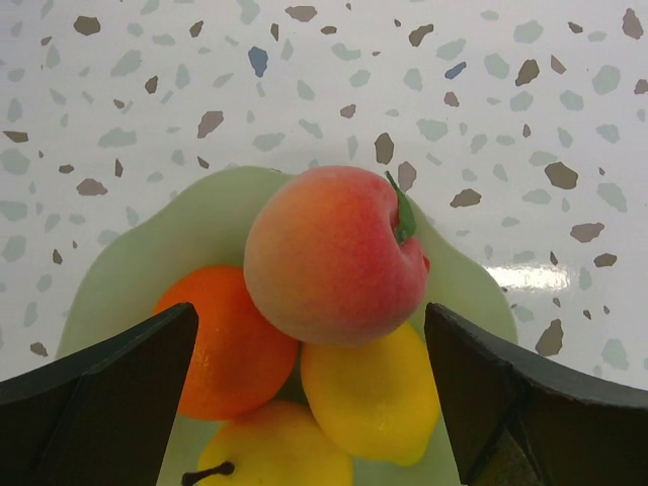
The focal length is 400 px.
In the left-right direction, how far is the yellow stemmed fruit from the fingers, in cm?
1.7 centimetres left
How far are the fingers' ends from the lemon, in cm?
approx. 5.9 centimetres
